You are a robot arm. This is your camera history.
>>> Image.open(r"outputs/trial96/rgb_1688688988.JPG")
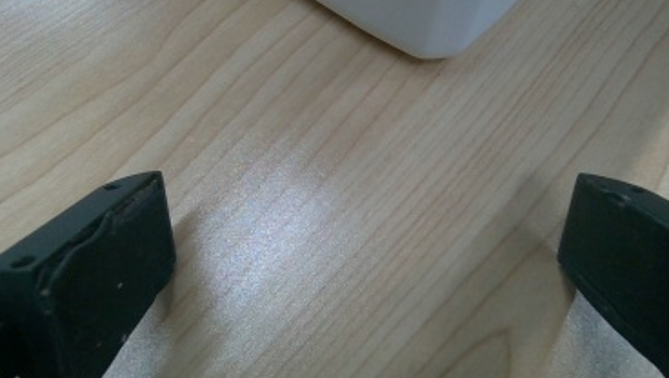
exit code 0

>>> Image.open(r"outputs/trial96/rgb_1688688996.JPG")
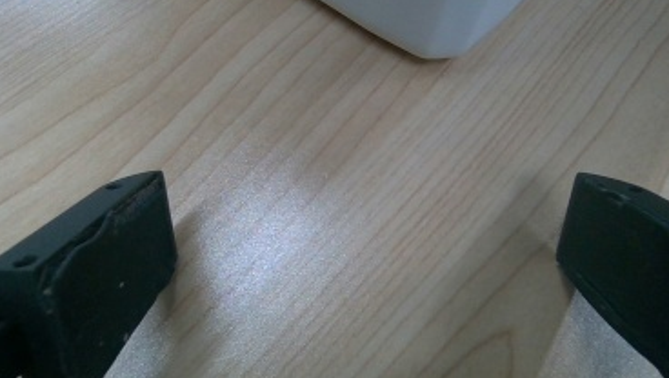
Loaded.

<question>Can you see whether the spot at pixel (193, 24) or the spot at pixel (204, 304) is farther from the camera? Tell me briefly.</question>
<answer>The spot at pixel (193, 24).</answer>
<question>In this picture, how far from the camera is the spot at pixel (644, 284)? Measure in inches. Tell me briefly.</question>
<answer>About 2.6 in from the camera.</answer>
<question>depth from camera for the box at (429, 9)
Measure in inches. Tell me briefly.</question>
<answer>It's roughly 3.9 in from the lens.</answer>
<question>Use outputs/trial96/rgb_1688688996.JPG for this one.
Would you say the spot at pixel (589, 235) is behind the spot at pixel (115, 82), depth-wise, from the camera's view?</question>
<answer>nope</answer>
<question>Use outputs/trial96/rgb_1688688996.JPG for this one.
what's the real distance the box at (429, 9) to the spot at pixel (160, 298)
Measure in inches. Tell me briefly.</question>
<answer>Close to 3.9 in.</answer>
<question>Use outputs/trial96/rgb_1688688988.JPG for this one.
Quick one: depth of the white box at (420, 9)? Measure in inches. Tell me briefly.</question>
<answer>The camera is 4.0 in from the white box at (420, 9).</answer>
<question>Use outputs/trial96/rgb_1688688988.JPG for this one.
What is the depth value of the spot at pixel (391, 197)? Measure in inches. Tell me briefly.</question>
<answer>I'd estimate 4.2 in.</answer>
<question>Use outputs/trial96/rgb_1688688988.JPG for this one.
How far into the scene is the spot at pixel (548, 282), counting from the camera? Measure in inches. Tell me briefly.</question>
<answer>3.8 in.</answer>
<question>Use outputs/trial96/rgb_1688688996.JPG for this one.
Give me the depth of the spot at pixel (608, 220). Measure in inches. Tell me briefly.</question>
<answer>2.9 in or so.</answer>
